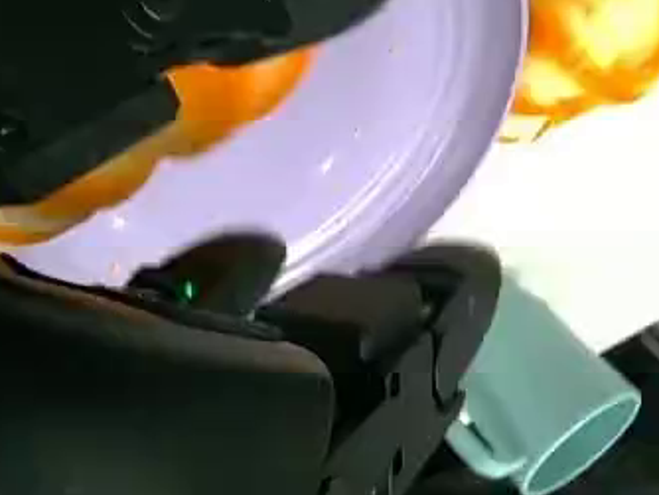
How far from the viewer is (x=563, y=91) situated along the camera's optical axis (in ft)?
0.933

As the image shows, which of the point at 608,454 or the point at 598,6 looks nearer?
the point at 598,6

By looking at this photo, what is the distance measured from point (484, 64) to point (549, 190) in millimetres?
149

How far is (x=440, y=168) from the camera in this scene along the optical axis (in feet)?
0.980

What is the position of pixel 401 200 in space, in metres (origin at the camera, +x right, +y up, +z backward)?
(0.029, 0.019, -0.309)

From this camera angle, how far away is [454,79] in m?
0.275

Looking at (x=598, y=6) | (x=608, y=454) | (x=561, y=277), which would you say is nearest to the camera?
(x=598, y=6)

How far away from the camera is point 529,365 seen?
1.285ft

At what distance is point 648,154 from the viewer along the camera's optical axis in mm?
429

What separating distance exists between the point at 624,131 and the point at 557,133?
0.180ft

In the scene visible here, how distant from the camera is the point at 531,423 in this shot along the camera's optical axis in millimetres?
377

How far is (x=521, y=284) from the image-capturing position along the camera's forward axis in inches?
17.95

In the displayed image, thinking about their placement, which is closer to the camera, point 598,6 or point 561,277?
point 598,6

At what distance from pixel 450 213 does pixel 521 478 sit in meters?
0.133

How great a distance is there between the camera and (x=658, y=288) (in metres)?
0.581

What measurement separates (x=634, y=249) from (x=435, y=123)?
27.8 cm

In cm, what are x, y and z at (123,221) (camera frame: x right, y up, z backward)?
(-7.1, 0.9, -26.7)

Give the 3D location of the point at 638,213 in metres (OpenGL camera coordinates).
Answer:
(0.192, 0.021, -0.475)

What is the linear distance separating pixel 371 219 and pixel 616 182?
190 millimetres

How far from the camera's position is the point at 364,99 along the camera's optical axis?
0.923 ft

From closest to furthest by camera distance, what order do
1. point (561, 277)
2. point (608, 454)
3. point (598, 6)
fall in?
point (598, 6) → point (561, 277) → point (608, 454)

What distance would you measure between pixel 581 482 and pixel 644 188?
57.5 cm
